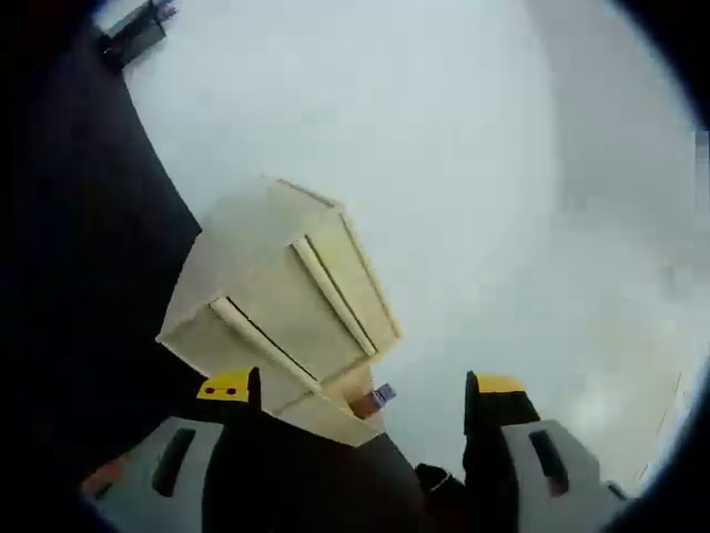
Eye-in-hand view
Query: The spot at column 336, row 331 is how far from the camera?
(A) 0.168 meters (B) 0.318 meters
Result: A
Query: farther from camera: the spot at column 460, row 138 or the spot at column 357, row 250?
(A) the spot at column 357, row 250 (B) the spot at column 460, row 138
Result: B
Query: Where along the depth axis is the spot at column 492, row 282, counting from the camera?
(A) 4.385 meters (B) 2.544 meters (C) 0.857 meters (D) 1.476 meters
Result: C
Query: Along the viewing direction, how far away is the spot at column 285, row 293?
(A) 0.276 meters (B) 0.136 meters
Result: B
